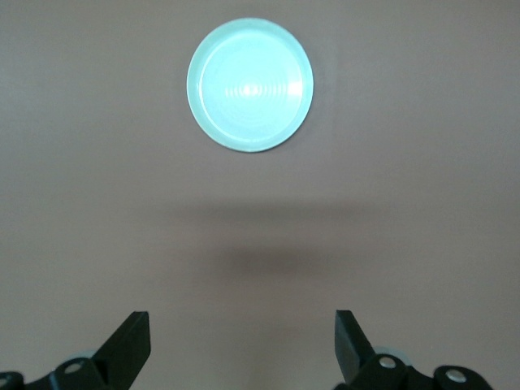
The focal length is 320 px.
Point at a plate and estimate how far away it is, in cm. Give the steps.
Location: (249, 83)
Endpoints: (250, 18), (250, 151)
Apparent span = 151 - 18 = 133 px
Real span: about 18.9 cm
Distance from the camera = focal length * real span / apparent span = 320 * 18.9 / 133 = 45.5 cm
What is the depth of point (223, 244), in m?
0.518
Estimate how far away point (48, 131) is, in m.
0.500
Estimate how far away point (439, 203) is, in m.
0.484
